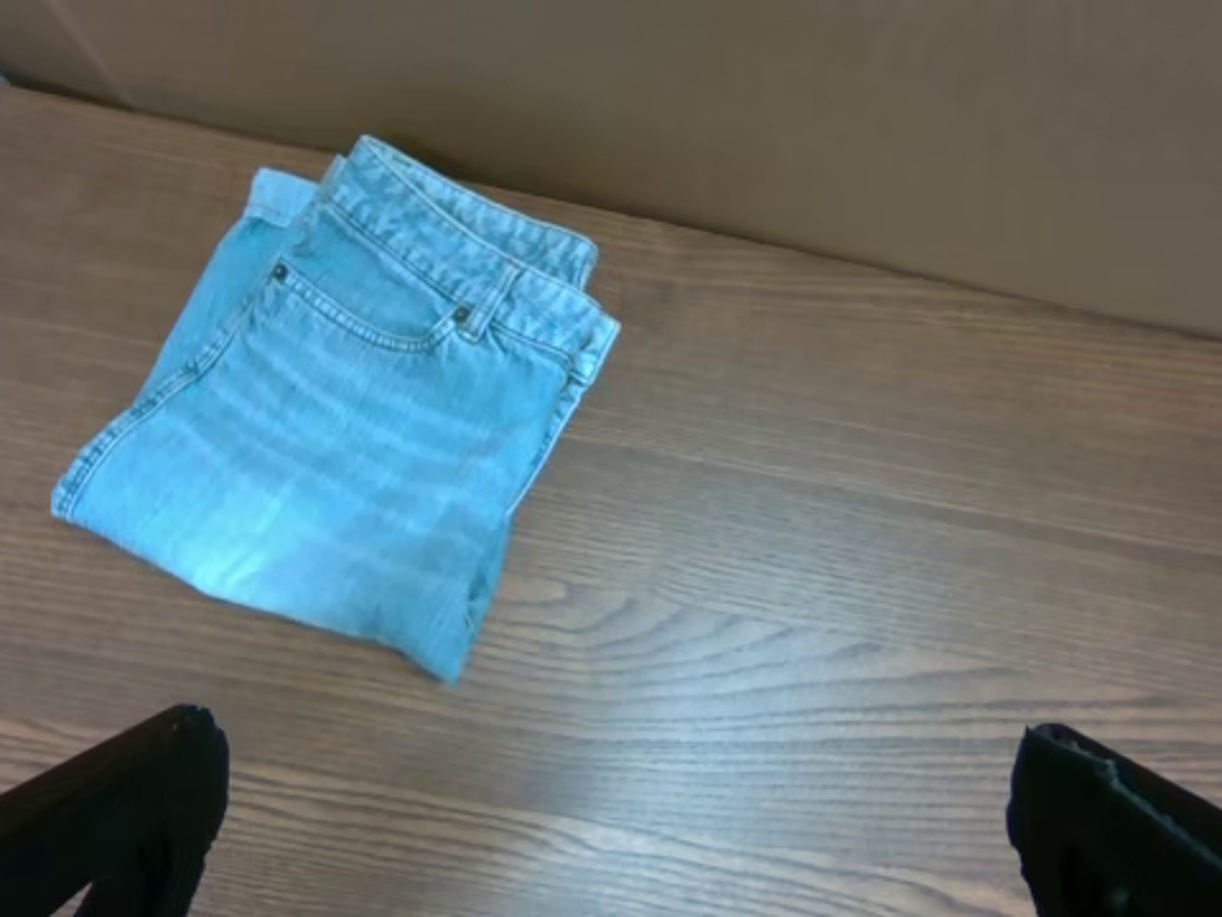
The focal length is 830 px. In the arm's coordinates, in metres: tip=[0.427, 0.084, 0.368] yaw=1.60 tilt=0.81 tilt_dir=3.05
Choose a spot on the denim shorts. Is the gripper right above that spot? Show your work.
Denim shorts: pixel (311, 467)
Where the gripper would land: (529, 754)
Gap right in the picture ≈ -0.127 m
Gap up in the picture ≈ 0.147 m
Picture right, in the arm's axes = (cos(yaw), sin(yaw)) = (cos(1.60), sin(1.60)) = (-0.029, 1.000)
Picture up, in the arm's axes = (-sin(yaw), cos(yaw)) = (-1.000, -0.029)
Move = gap right × picture right + gap up × picture up = -0.127 × (-0.029, 1.000) + 0.147 × (-1.000, -0.029) = (-0.143, -0.131) m
New position = tip + move = (0.427, 0.084) + (-0.143, -0.131) = (0.284, -0.047) m
Length of the move = √((-0.143)² + (-0.131)²) = 0.194 m
Lined up (within 0.02 m)? 0.194 ≥ 0.02, so no
